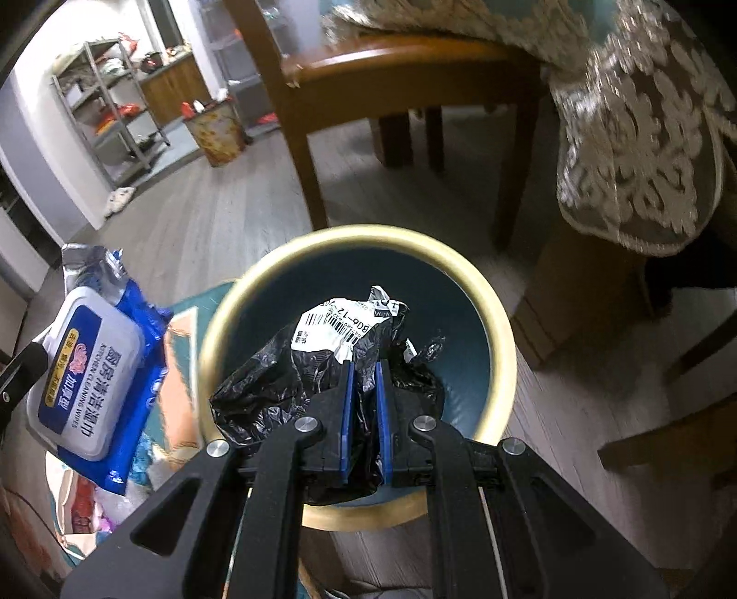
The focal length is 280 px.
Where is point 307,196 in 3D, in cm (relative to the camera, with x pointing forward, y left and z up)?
(36.8, 8.4, 14.3)

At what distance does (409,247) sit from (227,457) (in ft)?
0.75

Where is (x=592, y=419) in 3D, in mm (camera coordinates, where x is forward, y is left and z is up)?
(342, -388, -206)

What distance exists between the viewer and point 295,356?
0.513 ft

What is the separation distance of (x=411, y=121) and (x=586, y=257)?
1.00 meters

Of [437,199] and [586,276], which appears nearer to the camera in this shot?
[586,276]

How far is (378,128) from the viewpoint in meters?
0.69

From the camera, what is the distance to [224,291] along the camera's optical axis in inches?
12.24

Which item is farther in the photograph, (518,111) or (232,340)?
(518,111)

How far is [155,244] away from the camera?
82.6 cm

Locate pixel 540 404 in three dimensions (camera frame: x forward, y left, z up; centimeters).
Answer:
(38.2, -28.4, -17.1)

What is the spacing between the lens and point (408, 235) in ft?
0.84

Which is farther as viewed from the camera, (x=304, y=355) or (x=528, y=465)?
(x=304, y=355)

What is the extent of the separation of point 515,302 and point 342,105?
445 millimetres

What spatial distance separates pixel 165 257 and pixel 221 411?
90.0 centimetres

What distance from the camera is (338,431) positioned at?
0.246 feet

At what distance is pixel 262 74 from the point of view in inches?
8.35

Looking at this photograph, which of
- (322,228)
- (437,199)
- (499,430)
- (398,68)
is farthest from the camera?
(437,199)

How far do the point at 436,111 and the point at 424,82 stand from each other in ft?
1.46

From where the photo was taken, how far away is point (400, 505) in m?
0.14

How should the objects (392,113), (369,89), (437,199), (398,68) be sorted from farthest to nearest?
(437,199) > (392,113) > (369,89) > (398,68)

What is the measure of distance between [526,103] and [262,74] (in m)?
0.35

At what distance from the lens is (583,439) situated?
12.97 inches
